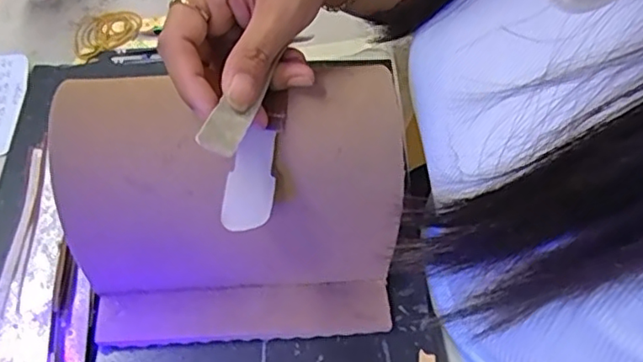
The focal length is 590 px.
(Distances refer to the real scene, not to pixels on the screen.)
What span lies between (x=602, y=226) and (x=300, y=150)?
162mm

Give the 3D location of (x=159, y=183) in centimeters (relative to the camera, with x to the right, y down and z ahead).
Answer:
(-8.5, 0.1, 30.8)

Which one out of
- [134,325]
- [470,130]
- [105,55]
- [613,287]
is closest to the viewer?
[613,287]

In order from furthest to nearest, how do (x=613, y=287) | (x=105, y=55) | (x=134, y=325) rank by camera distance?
(x=105, y=55) > (x=134, y=325) > (x=613, y=287)

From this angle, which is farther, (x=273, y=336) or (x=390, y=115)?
(x=273, y=336)

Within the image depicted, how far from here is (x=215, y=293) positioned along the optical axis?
1.247 ft

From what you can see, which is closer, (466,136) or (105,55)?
(466,136)

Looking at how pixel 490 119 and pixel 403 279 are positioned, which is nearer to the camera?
pixel 490 119

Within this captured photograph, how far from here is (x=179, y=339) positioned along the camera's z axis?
0.369 metres

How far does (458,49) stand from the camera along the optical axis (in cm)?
29.0

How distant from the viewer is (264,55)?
28.8cm

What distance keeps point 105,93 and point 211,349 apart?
0.168 metres

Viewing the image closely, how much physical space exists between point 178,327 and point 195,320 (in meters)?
0.011

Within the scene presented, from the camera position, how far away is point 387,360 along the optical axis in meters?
0.370

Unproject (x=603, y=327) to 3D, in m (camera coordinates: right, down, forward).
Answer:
(0.096, 0.050, 0.201)

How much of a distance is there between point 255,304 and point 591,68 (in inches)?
9.76

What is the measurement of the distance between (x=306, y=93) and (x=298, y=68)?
0.017m

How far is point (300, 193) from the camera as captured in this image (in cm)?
32.1

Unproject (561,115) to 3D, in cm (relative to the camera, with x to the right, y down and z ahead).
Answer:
(9.0, -2.4, 22.1)

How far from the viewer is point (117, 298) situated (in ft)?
1.225

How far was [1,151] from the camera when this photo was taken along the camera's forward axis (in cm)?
49.5

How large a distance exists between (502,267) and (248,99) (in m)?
0.140

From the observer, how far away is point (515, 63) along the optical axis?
9.83 inches
